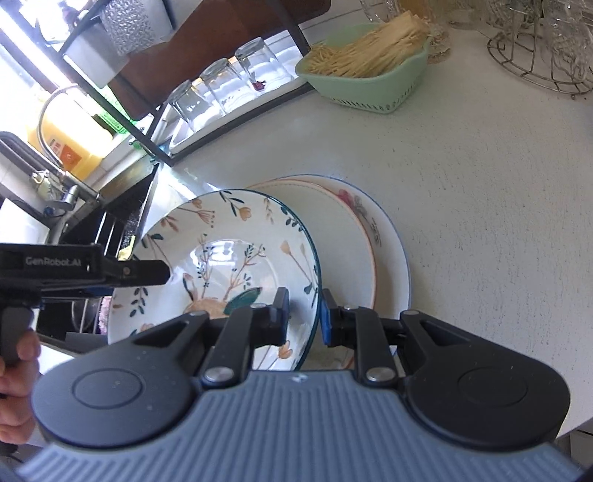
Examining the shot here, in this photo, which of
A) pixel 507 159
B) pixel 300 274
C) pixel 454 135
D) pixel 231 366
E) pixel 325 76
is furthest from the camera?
pixel 325 76

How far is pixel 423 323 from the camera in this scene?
81mm

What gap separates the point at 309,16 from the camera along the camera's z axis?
316mm

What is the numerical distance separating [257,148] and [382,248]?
231 millimetres

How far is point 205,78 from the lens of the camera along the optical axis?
363 mm

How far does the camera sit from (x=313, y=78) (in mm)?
258

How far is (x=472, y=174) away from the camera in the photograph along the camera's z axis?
197 mm

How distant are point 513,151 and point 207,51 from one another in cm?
43.8

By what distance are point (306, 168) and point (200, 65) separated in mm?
283

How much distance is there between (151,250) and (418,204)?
22.6 cm

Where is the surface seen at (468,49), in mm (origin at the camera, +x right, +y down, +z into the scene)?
(237, -254, 269)

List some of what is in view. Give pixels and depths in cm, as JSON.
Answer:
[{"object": "floral bowl", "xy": [237, 256], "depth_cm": 20.5}]

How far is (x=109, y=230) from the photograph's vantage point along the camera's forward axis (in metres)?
0.558

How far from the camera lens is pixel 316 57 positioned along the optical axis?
0.944 ft

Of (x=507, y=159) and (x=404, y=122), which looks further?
(x=404, y=122)

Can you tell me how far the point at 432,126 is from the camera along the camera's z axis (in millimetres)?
238

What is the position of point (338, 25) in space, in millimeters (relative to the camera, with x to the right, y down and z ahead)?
(69, -377, 398)
